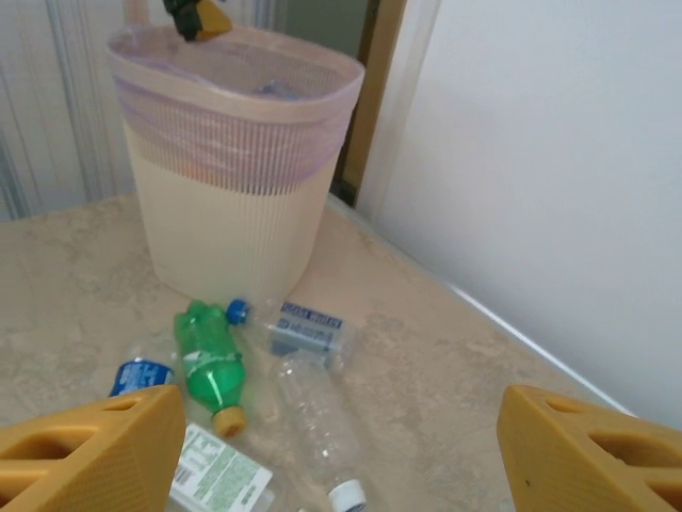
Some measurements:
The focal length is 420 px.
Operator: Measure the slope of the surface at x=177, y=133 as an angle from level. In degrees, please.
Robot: approximately 84°
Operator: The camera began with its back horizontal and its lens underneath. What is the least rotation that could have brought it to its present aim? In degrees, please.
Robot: approximately 53°
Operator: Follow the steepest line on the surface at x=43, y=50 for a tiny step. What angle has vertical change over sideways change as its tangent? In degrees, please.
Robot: approximately 90°
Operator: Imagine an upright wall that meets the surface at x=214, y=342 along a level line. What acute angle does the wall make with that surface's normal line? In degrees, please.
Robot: approximately 10°
